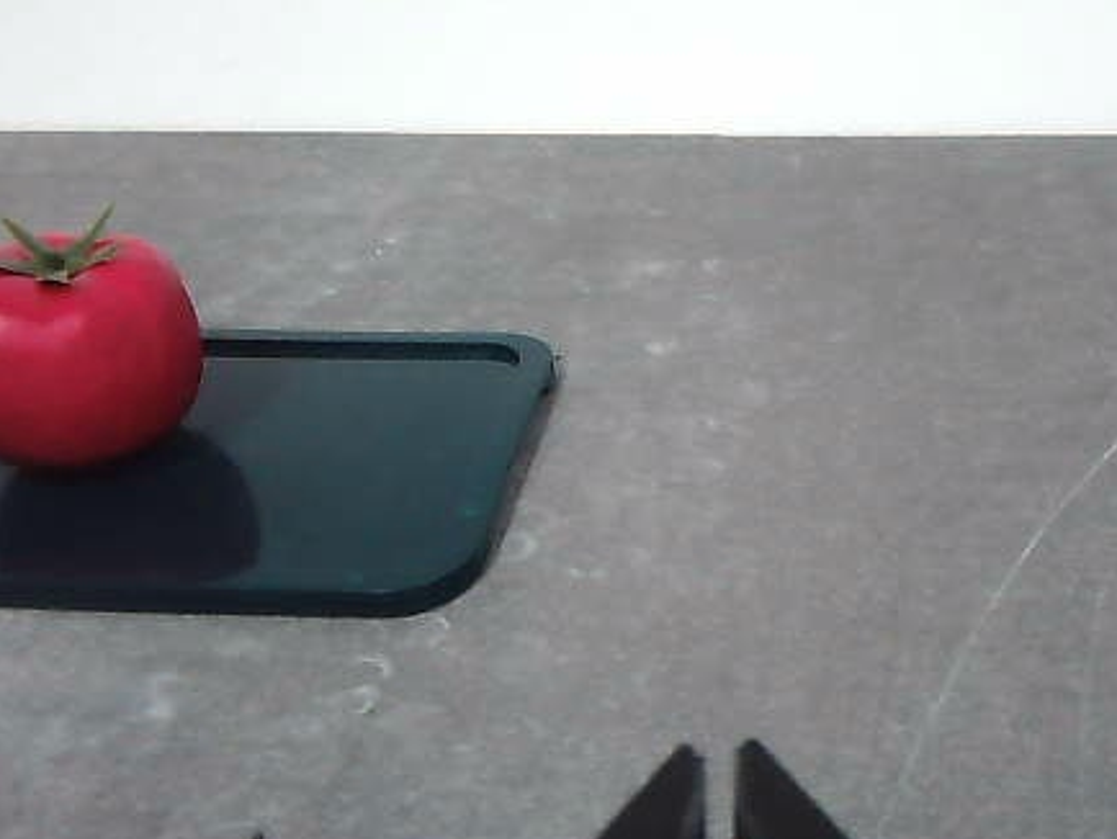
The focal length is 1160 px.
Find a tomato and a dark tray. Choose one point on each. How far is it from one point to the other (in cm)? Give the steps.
Tomato: at (55, 346), depth ≈ 34.5 cm
Dark tray: at (341, 469), depth ≈ 38.0 cm
Offset across the image ≈ 8.1 cm
Depth offset = 38.0 − 34.5 = 3.5 cm
Total distance = √(offset across the image² + depth offset²) = √(8.1² + 3.5²) = 8.8 cm
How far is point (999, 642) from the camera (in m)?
0.31
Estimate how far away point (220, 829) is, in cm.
26.2
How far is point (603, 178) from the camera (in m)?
0.62
